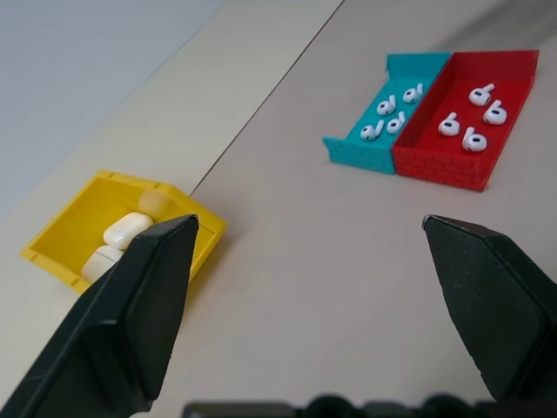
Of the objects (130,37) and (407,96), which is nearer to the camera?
(407,96)

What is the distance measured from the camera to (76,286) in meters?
0.295

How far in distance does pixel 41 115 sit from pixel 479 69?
0.679 meters

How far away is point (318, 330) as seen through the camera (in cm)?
24.3

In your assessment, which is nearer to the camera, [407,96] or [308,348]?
[308,348]

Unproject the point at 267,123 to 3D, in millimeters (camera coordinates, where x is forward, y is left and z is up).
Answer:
(447, 15, 113)

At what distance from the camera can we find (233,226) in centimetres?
34.5

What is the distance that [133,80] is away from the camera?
0.726 metres

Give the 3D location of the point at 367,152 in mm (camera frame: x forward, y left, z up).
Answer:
(308, -79, 52)

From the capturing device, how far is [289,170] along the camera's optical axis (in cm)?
36.7

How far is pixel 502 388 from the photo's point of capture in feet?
0.224

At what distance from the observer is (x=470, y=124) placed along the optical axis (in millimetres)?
307

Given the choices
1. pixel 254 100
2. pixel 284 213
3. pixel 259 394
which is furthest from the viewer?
pixel 254 100

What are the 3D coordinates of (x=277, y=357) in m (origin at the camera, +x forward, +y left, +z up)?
(0.242, 0.001, -0.104)

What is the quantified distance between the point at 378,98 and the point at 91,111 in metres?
0.563

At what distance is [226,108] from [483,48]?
1.101ft

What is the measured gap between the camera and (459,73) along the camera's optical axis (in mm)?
348

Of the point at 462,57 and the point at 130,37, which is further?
the point at 130,37

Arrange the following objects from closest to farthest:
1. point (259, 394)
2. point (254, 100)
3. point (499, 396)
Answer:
point (499, 396) < point (259, 394) < point (254, 100)

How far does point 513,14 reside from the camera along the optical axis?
1.267 ft

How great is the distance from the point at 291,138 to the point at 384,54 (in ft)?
0.560

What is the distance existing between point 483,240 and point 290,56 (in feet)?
1.752

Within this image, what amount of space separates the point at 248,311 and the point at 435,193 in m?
0.177
